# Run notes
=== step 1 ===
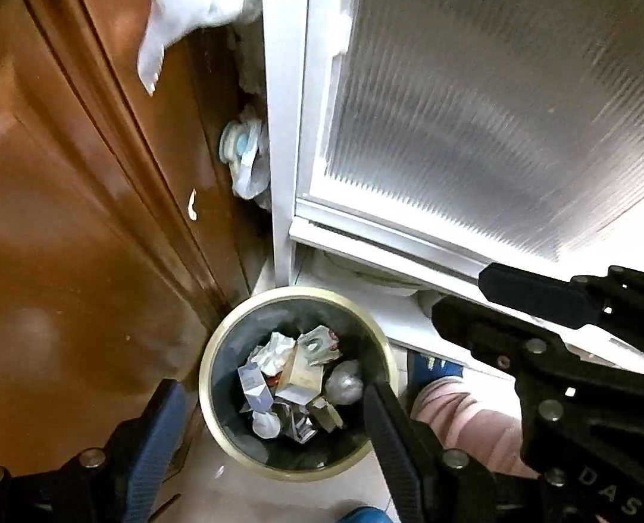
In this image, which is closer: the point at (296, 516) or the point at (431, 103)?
point at (431, 103)

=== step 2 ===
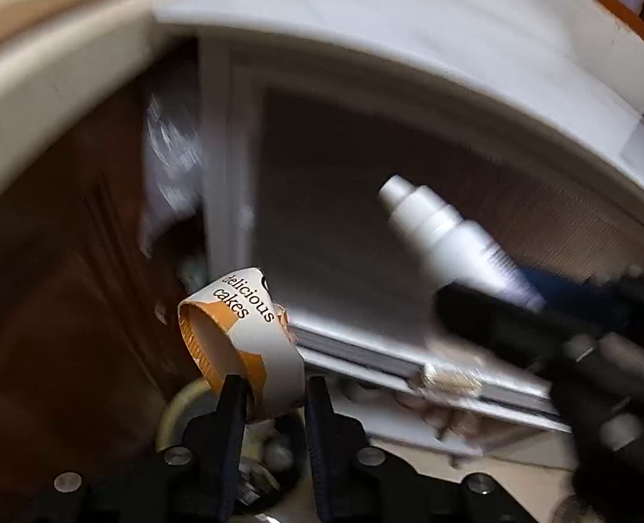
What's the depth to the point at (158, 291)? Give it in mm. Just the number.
339

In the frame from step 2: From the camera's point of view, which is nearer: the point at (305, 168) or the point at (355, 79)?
point at (355, 79)

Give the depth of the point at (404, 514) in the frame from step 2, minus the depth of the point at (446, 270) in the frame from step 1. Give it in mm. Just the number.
-222

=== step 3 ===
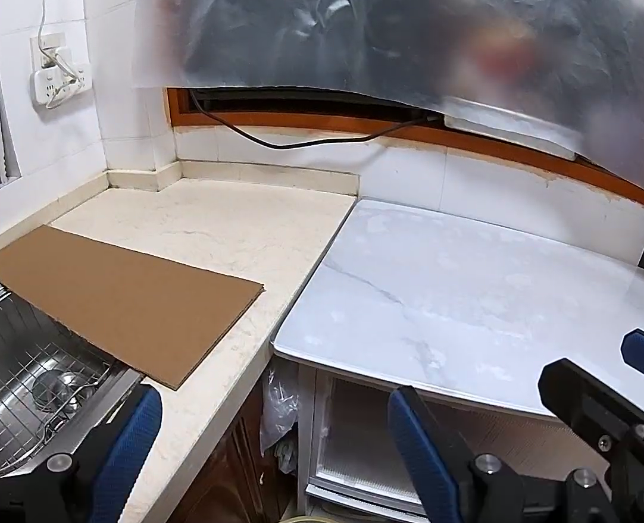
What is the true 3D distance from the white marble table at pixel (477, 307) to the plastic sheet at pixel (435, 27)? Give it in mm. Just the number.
401

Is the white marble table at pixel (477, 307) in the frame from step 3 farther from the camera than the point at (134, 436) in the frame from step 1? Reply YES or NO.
YES.

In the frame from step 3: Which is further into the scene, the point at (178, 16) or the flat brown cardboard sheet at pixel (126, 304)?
point at (178, 16)

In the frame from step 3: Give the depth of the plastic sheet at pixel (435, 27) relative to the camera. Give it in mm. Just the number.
447

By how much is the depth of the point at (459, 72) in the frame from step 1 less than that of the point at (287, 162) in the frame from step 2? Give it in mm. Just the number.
97

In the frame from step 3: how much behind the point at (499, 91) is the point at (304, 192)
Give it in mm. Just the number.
221

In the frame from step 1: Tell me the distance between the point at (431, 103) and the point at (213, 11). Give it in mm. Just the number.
106

